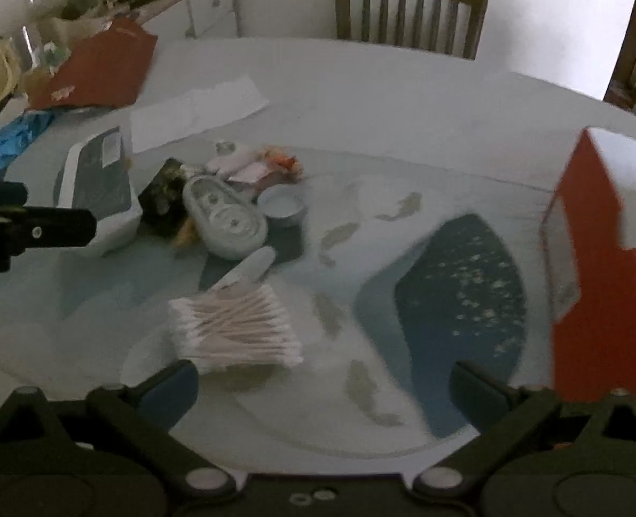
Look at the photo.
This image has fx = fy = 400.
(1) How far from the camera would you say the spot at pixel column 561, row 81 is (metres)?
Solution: About 1.064 metres.
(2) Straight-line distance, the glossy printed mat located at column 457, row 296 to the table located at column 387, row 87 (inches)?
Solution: Around 12.1 inches.
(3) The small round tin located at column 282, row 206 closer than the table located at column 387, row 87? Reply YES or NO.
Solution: YES
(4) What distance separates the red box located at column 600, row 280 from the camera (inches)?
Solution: Depth: 7.6 inches.
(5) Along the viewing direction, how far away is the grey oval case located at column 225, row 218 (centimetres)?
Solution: That's 29.8 centimetres.
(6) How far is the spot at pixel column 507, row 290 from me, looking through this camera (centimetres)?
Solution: Its depth is about 27.7 centimetres.
